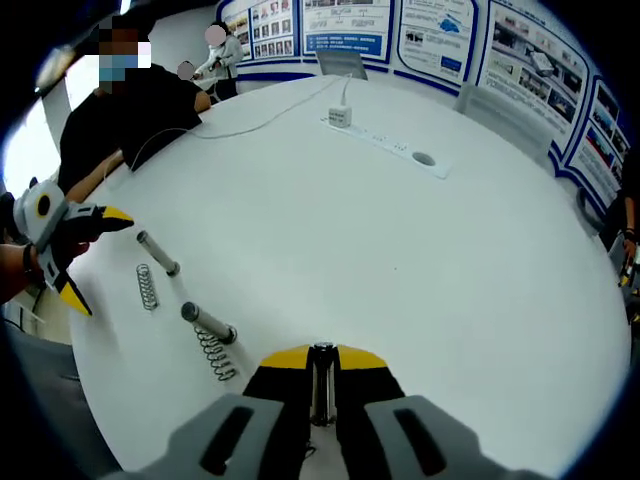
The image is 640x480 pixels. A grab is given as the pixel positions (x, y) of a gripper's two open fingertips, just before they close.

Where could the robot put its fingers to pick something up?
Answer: [[193, 327], [231, 325]]

